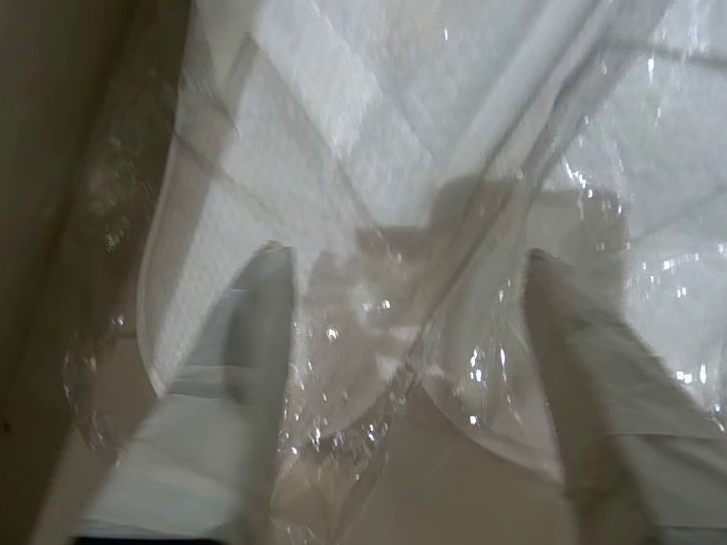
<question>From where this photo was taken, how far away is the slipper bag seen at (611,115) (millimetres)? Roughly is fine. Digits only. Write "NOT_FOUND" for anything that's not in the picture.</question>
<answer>232</answer>
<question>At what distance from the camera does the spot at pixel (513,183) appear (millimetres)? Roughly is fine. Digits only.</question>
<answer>233</answer>
